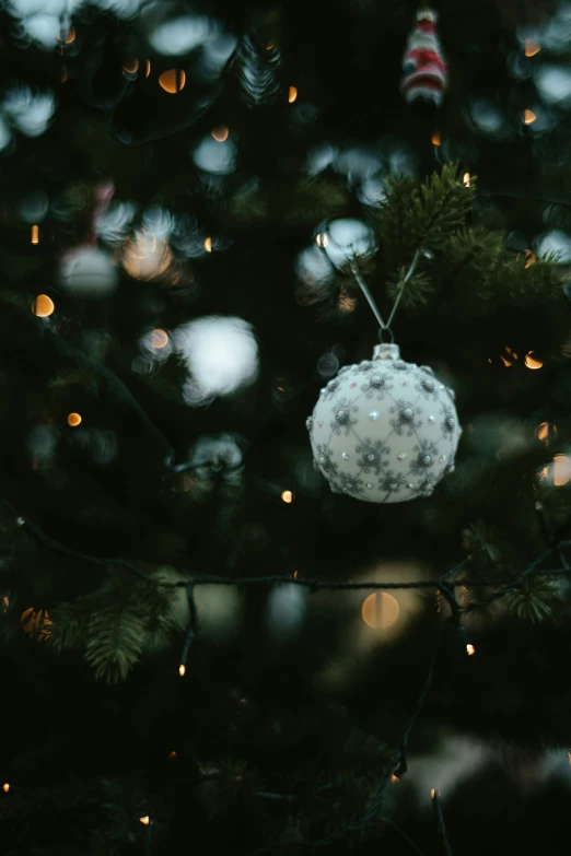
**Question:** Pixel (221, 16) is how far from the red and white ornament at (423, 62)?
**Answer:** 0.240 m.

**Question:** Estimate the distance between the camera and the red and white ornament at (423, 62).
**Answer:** 1.099 m.

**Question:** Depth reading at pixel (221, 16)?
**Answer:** 1.174 m.

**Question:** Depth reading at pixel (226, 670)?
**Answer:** 1.148 m.

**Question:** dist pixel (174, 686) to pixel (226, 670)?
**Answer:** 0.060 m.

